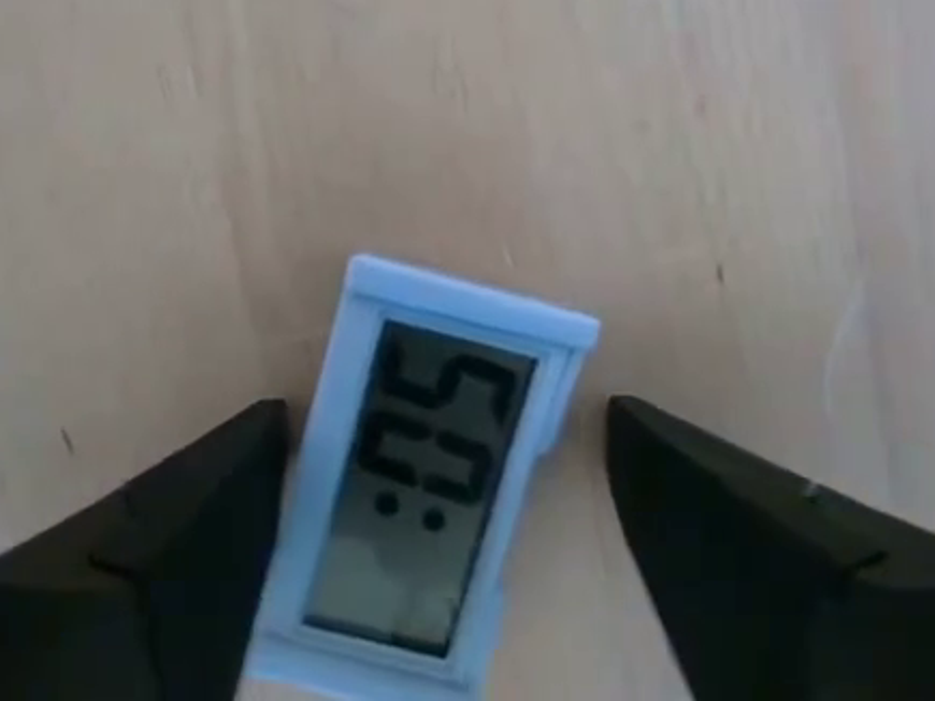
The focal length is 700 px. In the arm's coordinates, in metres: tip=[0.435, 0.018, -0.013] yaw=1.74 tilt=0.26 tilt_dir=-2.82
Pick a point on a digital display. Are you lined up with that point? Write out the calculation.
Digital display: at (446, 381)
Where the gripper would land: (455, 428)
Error right in the image: about -0.002 m
Error up in the image: about 0.011 m
Image right, in the arm's axes = (cos(yaw), sin(yaw)) = (cos(1.74), sin(1.74)) = (-0.168, 0.986)
Image up, in the arm's axes = (-sin(yaw), cos(yaw)) = (-0.986, -0.168)
Move = error right * image right + error up * image up = -0.002 * (-0.168, 0.986) + 0.011 * (-0.986, -0.168) = (-0.011, -0.004) m
Target = tip + move = (0.435, 0.018) + (-0.011, -0.004) = (0.424, 0.014) m
Length of the move = sqrt((-0.011)^2 + (-0.004)^2) = 0.012 m
Lined up (within 0.02 m)? 0.012 < 0.02, so yes
